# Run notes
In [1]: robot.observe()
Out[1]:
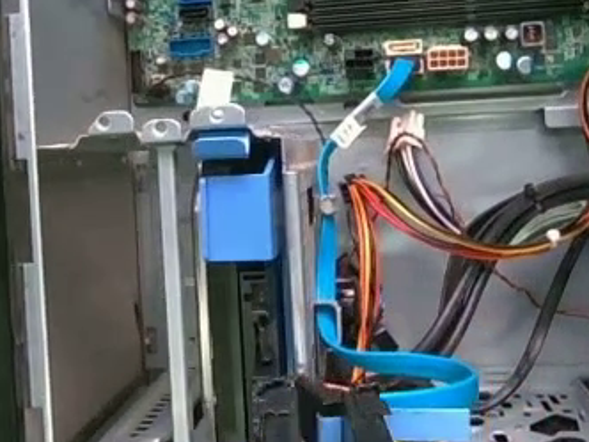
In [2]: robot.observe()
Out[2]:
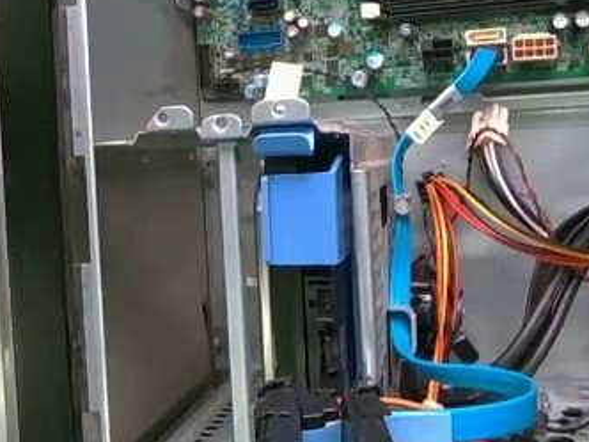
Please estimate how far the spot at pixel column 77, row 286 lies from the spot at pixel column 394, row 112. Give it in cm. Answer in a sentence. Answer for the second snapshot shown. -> Taking depth into account, the spot at pixel column 77, row 286 and the spot at pixel column 394, row 112 are 18.7 centimeters apart.
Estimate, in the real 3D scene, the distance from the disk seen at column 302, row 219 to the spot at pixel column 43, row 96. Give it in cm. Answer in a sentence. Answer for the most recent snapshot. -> Measured in 3D, the distance from the disk seen at column 302, row 219 to the spot at pixel column 43, row 96 is 8.3 centimeters.
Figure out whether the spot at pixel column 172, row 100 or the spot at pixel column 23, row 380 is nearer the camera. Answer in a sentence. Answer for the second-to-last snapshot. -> Between the spot at pixel column 23, row 380 and the spot at pixel column 172, row 100, the one closer to the camera is the spot at pixel column 23, row 380.
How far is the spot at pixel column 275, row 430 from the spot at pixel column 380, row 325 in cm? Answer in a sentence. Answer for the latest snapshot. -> Taking depth into account, the spot at pixel column 275, row 430 and the spot at pixel column 380, row 325 are 8.5 centimeters apart.
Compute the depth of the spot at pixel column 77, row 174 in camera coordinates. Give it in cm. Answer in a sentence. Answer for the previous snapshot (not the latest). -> The spot at pixel column 77, row 174 lies at roughly 29.9 centimeters from the camera.
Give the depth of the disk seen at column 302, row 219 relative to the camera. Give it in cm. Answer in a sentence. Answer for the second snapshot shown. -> The disk seen at column 302, row 219 has a depth from the camera of 20.2 centimeters.
